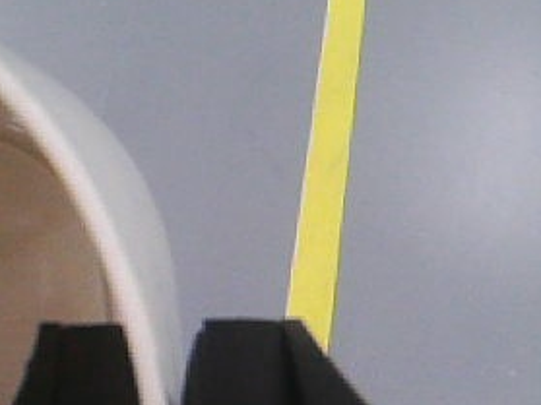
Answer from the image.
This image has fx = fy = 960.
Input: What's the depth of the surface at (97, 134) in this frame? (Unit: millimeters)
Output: 136 millimeters
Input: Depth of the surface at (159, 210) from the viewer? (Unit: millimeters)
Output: 1138 millimeters
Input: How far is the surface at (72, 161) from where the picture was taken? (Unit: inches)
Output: 4.3 inches
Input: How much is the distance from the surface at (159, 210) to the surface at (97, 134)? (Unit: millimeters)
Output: 1008 millimeters
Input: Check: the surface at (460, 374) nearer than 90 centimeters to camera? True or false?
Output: false
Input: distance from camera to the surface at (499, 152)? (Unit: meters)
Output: 1.257 meters
